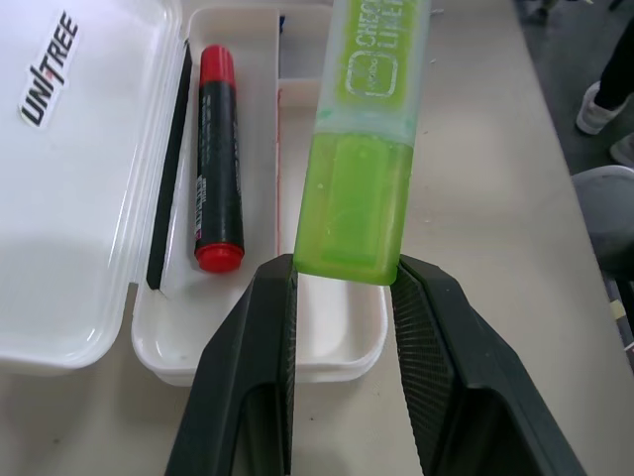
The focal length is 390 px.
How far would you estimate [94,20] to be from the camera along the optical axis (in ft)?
0.504

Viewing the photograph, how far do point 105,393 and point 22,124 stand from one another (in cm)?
9.1

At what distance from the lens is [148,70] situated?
17.7cm

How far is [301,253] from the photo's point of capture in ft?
0.296

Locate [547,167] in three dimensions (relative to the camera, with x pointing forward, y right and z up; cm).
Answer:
(19.0, 11.3, 3.7)

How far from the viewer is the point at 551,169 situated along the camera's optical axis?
0.189m

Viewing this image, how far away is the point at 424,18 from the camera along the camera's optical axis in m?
0.098

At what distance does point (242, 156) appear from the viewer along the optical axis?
0.184 meters

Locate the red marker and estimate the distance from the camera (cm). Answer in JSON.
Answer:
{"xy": [216, 160], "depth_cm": 16.7}

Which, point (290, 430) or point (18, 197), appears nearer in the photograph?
point (290, 430)

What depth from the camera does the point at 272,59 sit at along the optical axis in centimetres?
20.6

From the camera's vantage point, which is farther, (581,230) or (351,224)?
(581,230)

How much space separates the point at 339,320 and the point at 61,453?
101 mm

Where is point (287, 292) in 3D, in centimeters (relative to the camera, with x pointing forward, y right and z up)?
(7.7, -0.6, -1.0)

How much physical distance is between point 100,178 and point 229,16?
0.119 meters

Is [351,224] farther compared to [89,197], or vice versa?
[89,197]

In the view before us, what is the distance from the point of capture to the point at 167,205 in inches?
6.23

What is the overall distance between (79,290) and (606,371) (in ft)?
0.604
